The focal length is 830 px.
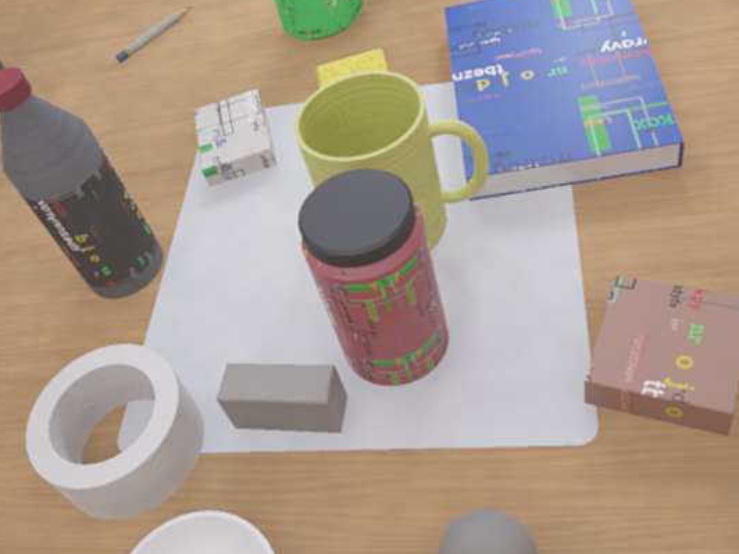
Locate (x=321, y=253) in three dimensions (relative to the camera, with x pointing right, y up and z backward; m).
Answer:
(-0.027, 0.013, -0.456)

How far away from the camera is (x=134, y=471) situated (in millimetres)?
498

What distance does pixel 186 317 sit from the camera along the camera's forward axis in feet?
2.07

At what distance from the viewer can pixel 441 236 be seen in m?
0.63

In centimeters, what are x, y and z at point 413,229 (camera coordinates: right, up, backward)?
(2.4, 2.6, -46.6)

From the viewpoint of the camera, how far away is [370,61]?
74.0 centimetres

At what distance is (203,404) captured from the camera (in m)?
0.58

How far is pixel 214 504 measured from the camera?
525 mm

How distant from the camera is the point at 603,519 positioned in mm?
472

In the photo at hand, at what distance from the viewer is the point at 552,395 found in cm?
52.7

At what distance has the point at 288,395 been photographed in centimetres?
51.7
